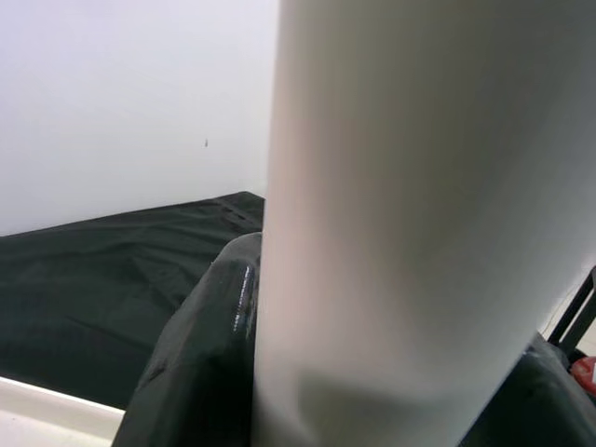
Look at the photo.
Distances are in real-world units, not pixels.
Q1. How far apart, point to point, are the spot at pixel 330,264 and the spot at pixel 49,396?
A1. About 36.6 centimetres

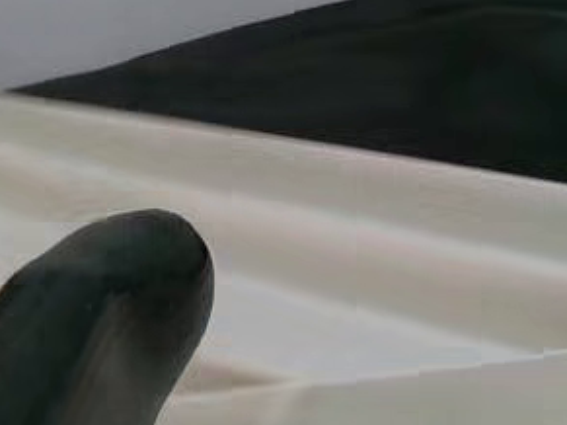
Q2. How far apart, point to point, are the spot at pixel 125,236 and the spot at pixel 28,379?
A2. About 2.4 centimetres

